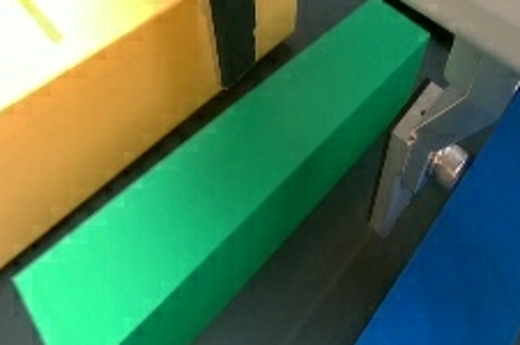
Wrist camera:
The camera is 14.1 cm above the table.
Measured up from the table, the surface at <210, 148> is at 3.6 cm.
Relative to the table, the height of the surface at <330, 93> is 3.6 cm.
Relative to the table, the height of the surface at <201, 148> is 3.6 cm.
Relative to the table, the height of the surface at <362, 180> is 0.0 cm.
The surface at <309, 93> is 3.6 cm above the table.
